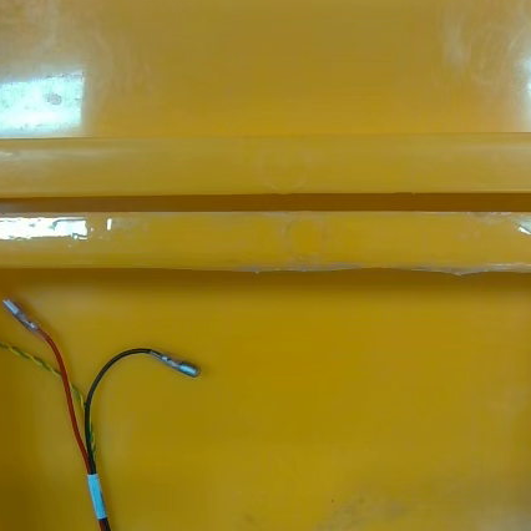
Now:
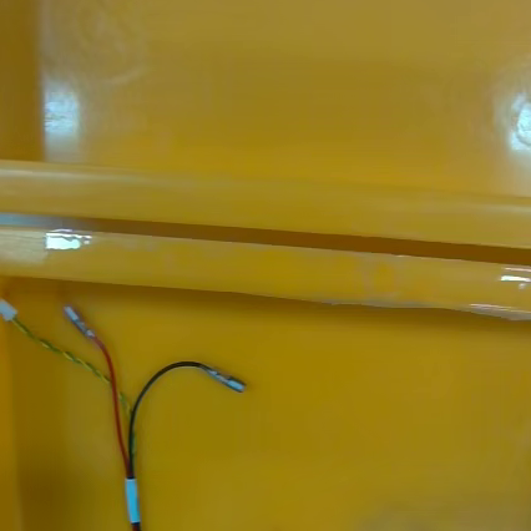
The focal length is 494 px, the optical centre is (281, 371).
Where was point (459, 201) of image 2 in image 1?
[383, 143]
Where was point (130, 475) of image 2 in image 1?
[91, 470]
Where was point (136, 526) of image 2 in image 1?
[103, 522]
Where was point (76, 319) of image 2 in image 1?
[17, 312]
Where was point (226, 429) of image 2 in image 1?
[185, 416]
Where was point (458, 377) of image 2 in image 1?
[427, 345]
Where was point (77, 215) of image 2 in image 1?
out of view
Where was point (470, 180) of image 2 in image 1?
[422, 126]
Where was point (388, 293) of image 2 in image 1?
[312, 255]
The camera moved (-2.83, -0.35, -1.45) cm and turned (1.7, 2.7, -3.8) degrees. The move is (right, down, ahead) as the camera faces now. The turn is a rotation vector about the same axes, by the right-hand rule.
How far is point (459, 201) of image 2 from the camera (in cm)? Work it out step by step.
Same point in image 1: (383, 143)
Lens distortion: small
With the camera's turn undone = (383, 143) rotated by (-1.7, -2.7, 3.8) degrees = (372, 169)
Parallax in x = 372 - 459 = -87 px
Pixels from centre = 372 - 281 = 91 px
Depth = (focal length * move right - pixels from centre * move ahead) / parallax = (494 * (-2.83) - 91 * (-1.45)) / (-87) = (-1398.02 - (-131.95)) / (-87) = -1266.07 / (-87) = 14.6 cm
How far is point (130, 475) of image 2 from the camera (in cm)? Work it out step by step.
Same point in image 1: (91, 470)
Lens distortion: small
With the camera's turn undone = (91, 470) rotated by (-1.7, -2.7, 3.8) degrees = (56, 474)
Parallax in x = 56 - 130 = -74 px
Pixels from centre = 56 - 281 = -225 px
Depth = (focal length * move right - pixels from centre * move ahead) / parallax = (494 * (-2.83) - (-225) * (-1.45)) / (-74) = (-1398.02 - 326.25) / (-74) = -1724.27 / (-74) = 23.3 cm
